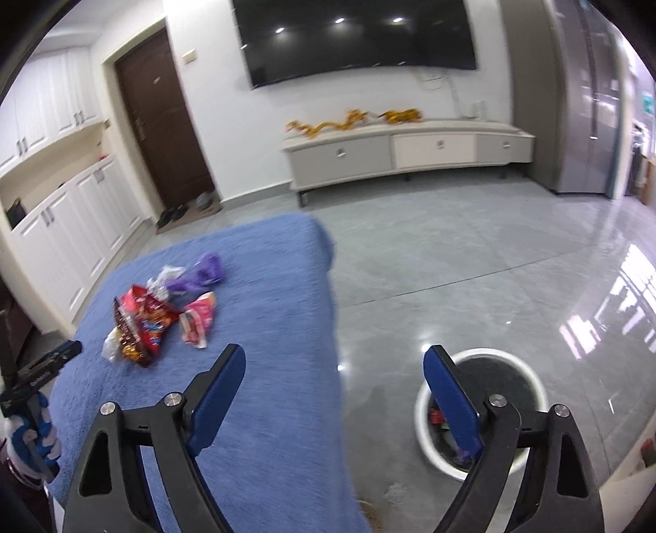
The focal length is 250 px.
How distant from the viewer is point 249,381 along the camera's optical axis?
227 millimetres

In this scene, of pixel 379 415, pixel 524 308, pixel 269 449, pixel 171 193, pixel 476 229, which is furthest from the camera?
pixel 171 193

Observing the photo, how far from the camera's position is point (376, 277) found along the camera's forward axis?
977mm

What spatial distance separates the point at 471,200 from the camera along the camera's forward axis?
4.272ft

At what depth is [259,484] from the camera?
5.89 inches

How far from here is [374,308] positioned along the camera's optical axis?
2.844 feet

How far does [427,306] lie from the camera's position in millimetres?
826

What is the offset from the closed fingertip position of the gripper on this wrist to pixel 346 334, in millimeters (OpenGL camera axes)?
(39, -141, -680)

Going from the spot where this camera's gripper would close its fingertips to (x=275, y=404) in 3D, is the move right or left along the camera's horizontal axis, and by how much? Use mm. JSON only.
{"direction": "left", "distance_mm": 54}

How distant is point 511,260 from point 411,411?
0.77m

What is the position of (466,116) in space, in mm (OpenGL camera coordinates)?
(995, 1229, -1411)

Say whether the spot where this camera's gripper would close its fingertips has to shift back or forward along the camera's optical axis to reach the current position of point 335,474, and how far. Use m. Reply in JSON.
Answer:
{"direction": "forward", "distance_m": 0.033}

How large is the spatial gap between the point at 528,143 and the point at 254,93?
1972mm

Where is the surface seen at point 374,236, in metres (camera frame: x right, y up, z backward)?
(0.192, 0.207, -1.183)

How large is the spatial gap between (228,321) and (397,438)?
1.694ft

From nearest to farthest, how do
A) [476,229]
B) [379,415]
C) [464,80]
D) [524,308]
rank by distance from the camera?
1. [379,415]
2. [524,308]
3. [476,229]
4. [464,80]

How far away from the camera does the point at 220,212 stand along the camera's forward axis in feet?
5.99

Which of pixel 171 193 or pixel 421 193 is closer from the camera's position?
pixel 421 193

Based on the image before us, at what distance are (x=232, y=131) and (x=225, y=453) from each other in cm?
181.4

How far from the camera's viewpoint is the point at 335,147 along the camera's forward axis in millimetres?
1310

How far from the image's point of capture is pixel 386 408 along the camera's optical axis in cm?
60.3

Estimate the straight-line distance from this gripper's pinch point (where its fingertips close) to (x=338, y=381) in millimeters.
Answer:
133

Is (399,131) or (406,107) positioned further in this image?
(406,107)

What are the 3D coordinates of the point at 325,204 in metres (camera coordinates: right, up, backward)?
(-0.053, 0.468, -1.522)

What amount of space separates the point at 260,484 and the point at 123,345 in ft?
0.83

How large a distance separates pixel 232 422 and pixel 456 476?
32.2 centimetres

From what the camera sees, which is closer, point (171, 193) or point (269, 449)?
point (269, 449)
